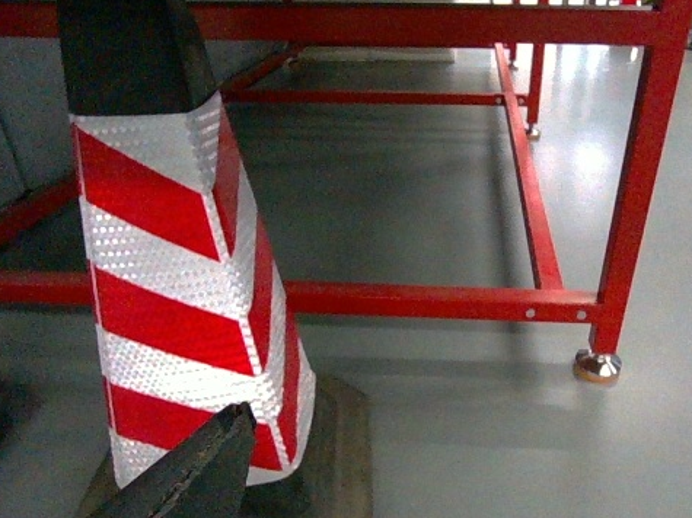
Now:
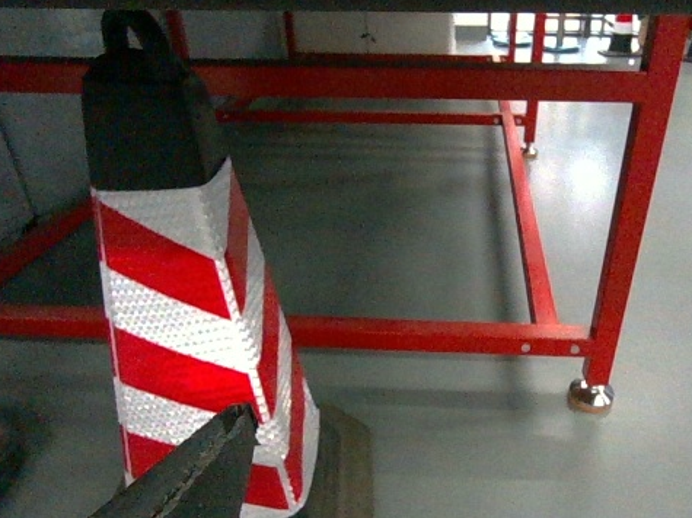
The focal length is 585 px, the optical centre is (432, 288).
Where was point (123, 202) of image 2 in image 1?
[102, 129]
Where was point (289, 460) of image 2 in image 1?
[282, 419]
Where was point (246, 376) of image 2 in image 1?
[236, 323]
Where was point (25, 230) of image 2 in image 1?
[16, 202]
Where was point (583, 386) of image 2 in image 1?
[589, 355]
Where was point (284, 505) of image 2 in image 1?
[277, 466]
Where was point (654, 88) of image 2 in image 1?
[667, 29]
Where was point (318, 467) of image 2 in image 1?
[313, 432]
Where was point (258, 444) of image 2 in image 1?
[249, 398]
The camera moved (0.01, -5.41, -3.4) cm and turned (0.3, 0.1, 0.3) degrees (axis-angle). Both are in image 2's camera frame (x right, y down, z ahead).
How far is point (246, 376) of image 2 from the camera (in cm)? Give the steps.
Match in image 1: (236, 323)
Lens distortion: small
With the camera's turn undone = (236, 323) rotated by (-0.3, -0.1, -0.3) degrees = (235, 327)
Shift in y = 327 - 376 = -49 px
Pixels from centre = 327 - 288 = 39 px
Depth = (focal length × move down - pixels from centre × move ahead) / shift = (585 × (-5.41) - 39 × (-3.4)) / (-49) = (-3164.85 - (-132.6)) / (-49) = -3032.25 / (-49) = 61.9 cm
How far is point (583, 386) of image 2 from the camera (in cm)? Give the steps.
Match in image 1: (589, 355)
Lens distortion: small
With the camera's turn undone = (589, 355) rotated by (-0.3, -0.1, -0.3) degrees = (588, 357)
Shift in y = 357 - 386 = -29 px
Pixels from centre = 357 - 288 = 69 px
Depth = (focal length × move down - pixels from centre × move ahead) / shift = (585 × (-5.41) - 69 × (-3.4)) / (-29) = (-3164.85 - (-234.6)) / (-29) = -2930.25 / (-29) = 101.0 cm
